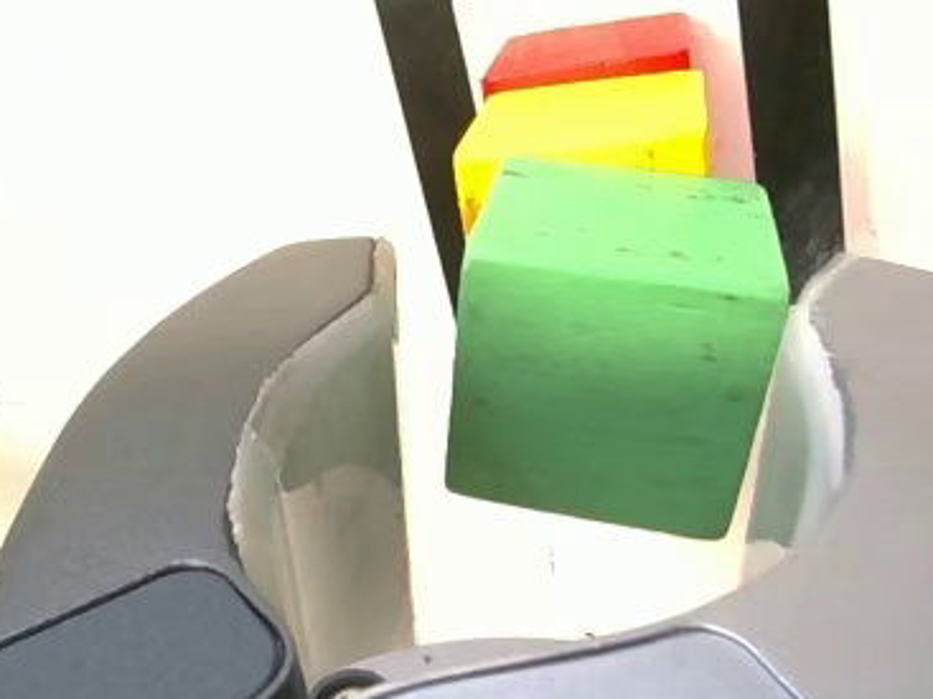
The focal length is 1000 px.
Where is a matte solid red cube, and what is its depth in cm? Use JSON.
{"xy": [631, 47], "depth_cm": 19.7}
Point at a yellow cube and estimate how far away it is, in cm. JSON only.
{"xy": [641, 123], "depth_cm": 16.4}
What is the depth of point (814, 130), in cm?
22.3
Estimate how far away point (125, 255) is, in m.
0.284
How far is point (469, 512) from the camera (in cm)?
29.8
